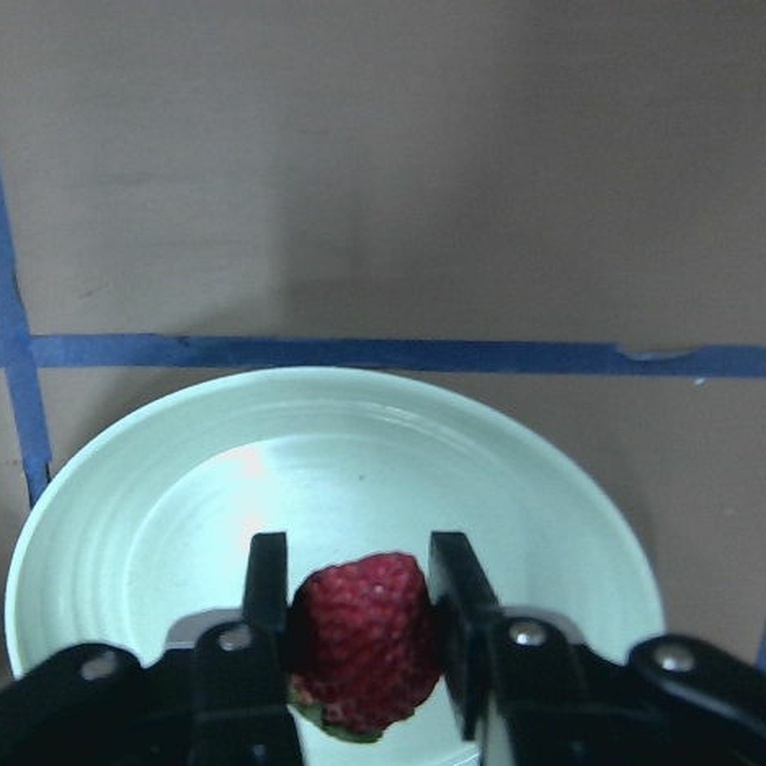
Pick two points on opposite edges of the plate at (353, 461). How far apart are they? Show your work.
True size ≈ 16.2 cm
Edges: (27, 525), (615, 509)
Apparent size = sqrt((615 - 27)^2 + (525 - 509)^2) = 588 px
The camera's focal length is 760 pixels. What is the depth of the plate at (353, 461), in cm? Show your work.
Depth = focal length * true size / apparent size = 760 * 16.2 / 588 = 20.9 cm
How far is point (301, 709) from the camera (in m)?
0.138
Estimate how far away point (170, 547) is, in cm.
24.0
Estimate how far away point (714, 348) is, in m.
0.209
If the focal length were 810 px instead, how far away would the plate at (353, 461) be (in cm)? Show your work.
Depth = focal length * true size / apparent size = 810 * 16.2 / 588 = 22.3 cm
